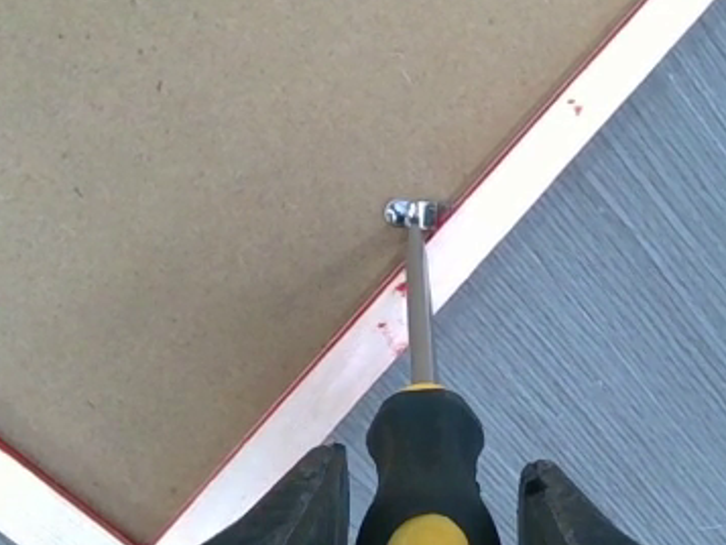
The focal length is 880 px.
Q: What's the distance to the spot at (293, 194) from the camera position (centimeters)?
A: About 25.6cm.
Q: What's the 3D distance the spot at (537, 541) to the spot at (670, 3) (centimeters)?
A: Straight line: 21.1cm.
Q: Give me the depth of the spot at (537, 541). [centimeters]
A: Depth: 11.6cm.
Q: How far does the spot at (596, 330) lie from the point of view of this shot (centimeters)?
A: I'd say 28.1cm.
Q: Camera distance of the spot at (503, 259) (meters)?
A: Estimated at 0.274m.
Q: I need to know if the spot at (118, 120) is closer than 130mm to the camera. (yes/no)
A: No.
